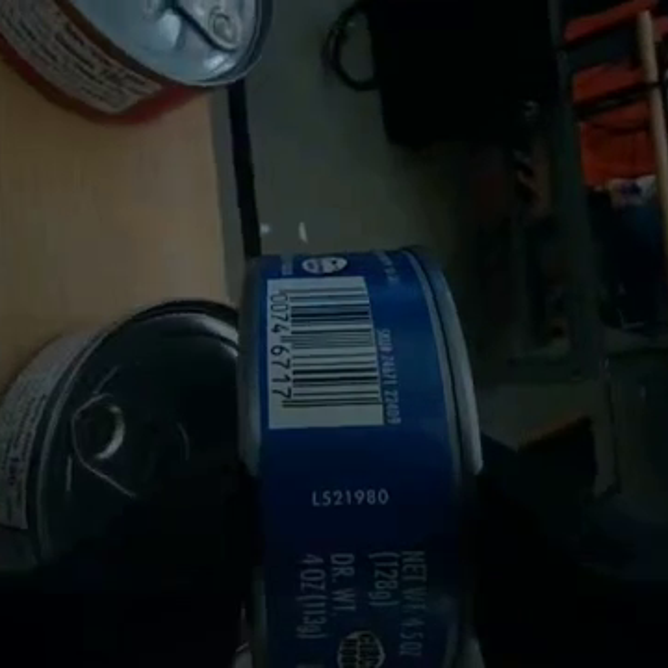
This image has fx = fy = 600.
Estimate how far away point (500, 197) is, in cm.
283.1
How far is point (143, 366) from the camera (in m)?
0.134
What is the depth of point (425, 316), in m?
0.094
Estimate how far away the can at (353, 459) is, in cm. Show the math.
Actual size ≈ 3.2 cm
Edge pixels: (248, 464), (479, 455)
Size in the image = √((479 - 248)² + (464 - 455)²) = 231 px
Depth = focal length · actual size / size in the image = 600 · 3.2 / 231 = 8.3 cm
